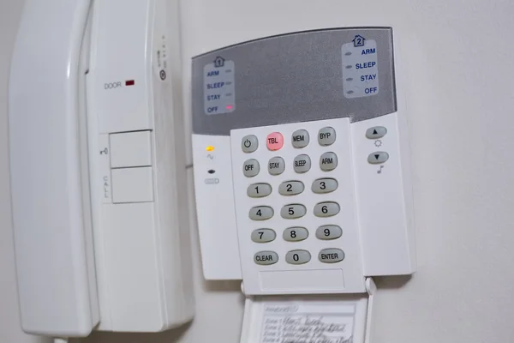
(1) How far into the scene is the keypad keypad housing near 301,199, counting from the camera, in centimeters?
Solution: 46.8 cm
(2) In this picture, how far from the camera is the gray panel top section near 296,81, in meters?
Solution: 0.476 m
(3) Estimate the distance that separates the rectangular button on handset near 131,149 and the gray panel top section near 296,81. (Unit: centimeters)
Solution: 9.6 cm
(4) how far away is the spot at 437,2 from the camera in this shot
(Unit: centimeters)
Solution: 46.5 cm
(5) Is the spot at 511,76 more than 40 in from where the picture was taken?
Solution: No
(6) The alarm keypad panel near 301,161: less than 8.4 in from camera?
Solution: No
